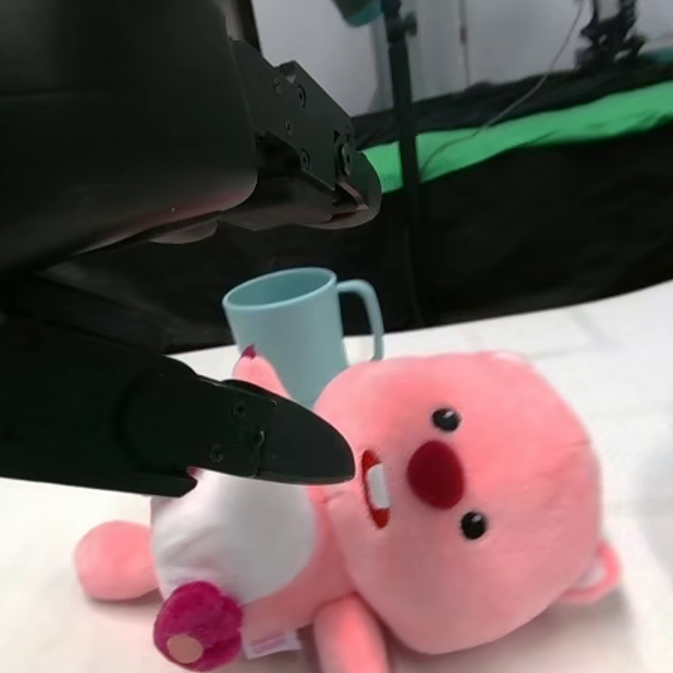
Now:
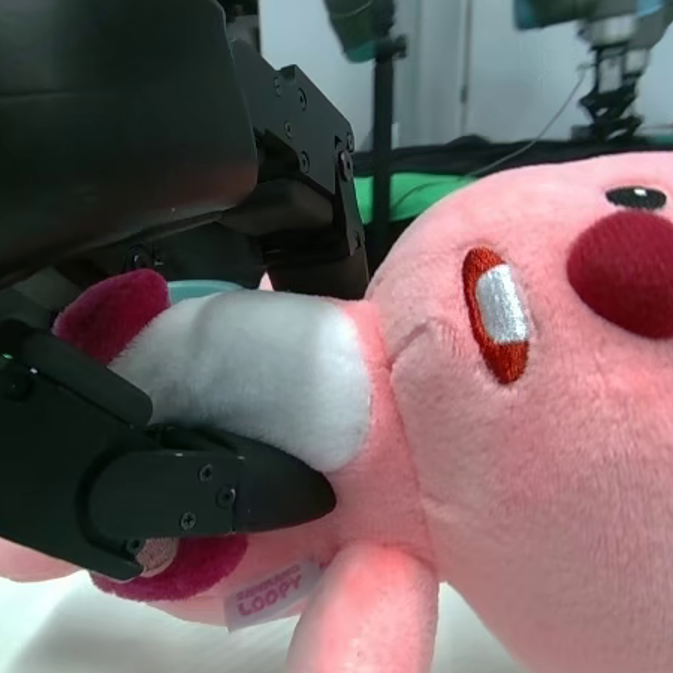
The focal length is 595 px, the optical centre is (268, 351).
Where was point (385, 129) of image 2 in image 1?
[405, 98]
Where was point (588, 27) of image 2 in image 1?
out of view
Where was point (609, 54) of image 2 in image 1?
out of view
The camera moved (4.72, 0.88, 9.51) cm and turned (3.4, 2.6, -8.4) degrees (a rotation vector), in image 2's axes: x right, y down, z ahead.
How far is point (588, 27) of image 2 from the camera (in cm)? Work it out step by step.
Match in image 1: out of view, so can't triangulate
Estimated depth ≈ 100.5 cm
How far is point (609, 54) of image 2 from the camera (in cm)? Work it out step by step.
Match in image 1: out of view, so can't triangulate
Estimated depth ≈ 99.2 cm
